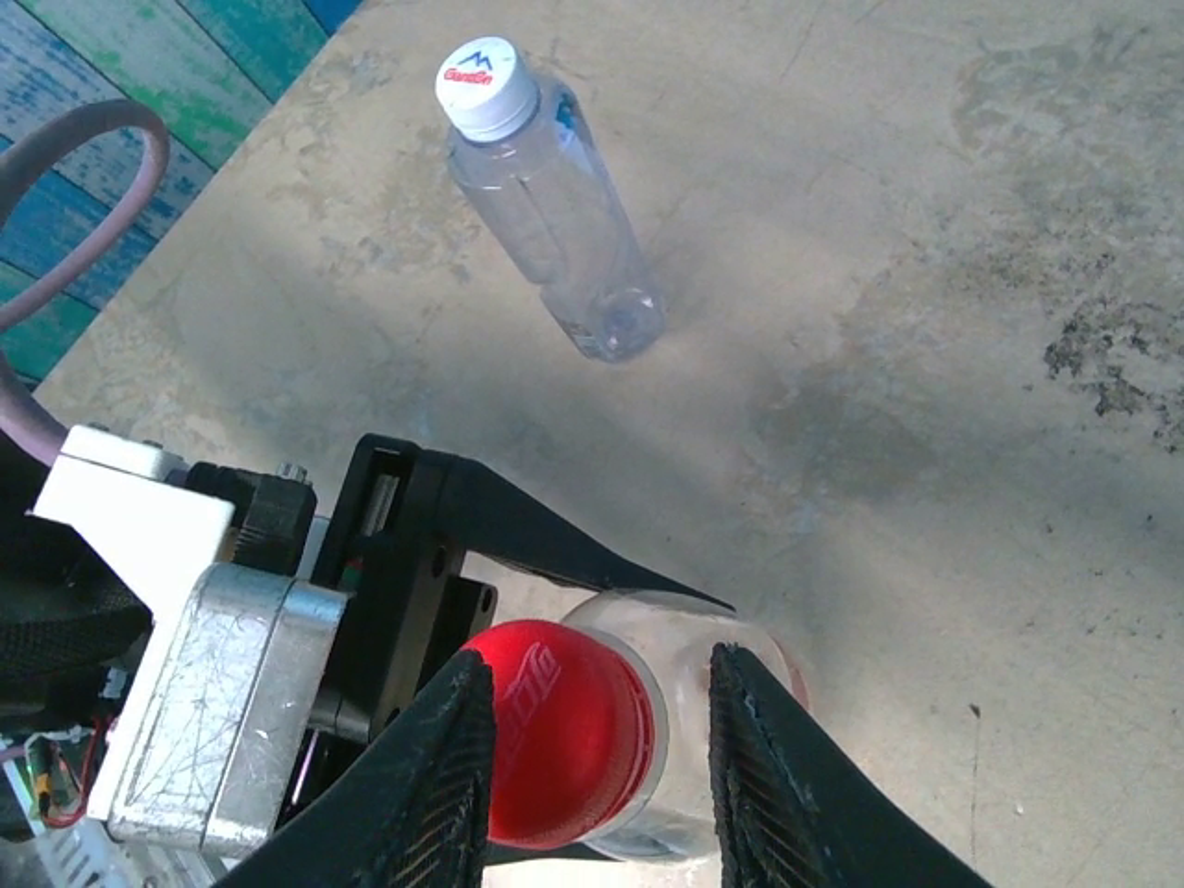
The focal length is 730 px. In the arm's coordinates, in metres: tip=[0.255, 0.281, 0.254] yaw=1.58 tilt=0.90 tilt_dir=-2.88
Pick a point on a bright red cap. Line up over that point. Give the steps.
Bright red cap: pixel (557, 731)
Going straight down, the gripper lands at: (634, 691)
Error right in the picture ≈ -0.010 m
Error up in the picture ≈ -0.005 m
Picture right, in the arm's axes = (cos(yaw), sin(yaw)) = (cos(1.58), sin(1.58)) = (-0.009, 1.000)
Picture up, in the arm's axes = (-sin(yaw), cos(yaw)) = (-1.000, -0.009)
Move = error right × picture right + error up × picture up = -0.010 × (-0.009, 1.000) + (-0.005) × (-1.000, -0.009) = (0.005, -0.010) m
Goal = tip + move = (0.255, 0.281) + (0.005, -0.010) = (0.260, 0.271) m
Length of the move = √(0.005² + (-0.010)²) = 0.011 m
Lined up before the move (within 0.02 m)? 0.011 < 0.02, so yes
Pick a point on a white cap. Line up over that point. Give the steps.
White cap: pixel (487, 84)
Going straight down, the gripper lands at: (634, 691)
Error right in the picture ≈ -0.060 m
Error up in the picture ≈ 0.197 m
Picture right, in the arm's axes = (cos(yaw), sin(yaw)) = (cos(1.58), sin(1.58)) = (-0.009, 1.000)
Picture up, in the arm's axes = (-sin(yaw), cos(yaw)) = (-1.000, -0.009)
Move = error right × picture right + error up × picture up = -0.060 × (-0.009, 1.000) + 0.197 × (-1.000, -0.009) = (-0.196, -0.062) m
Goal = tip + move = (0.255, 0.281) + (-0.196, -0.062) = (0.059, 0.219) m
Length of the move = √((-0.196)² + (-0.062)²) = 0.206 m
Lined up before the move (within 0.02 m)? 0.206 ≥ 0.02, so no
